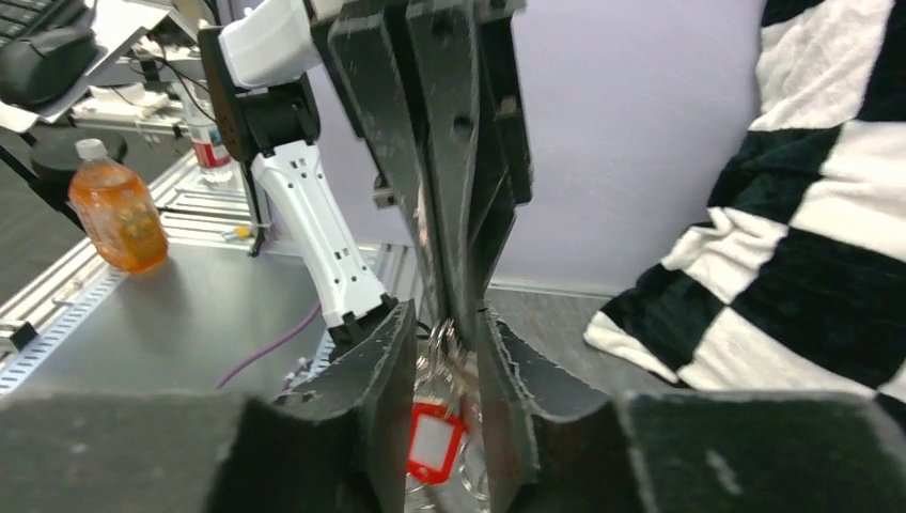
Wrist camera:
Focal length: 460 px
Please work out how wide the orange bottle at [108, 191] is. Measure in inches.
~4 inches.
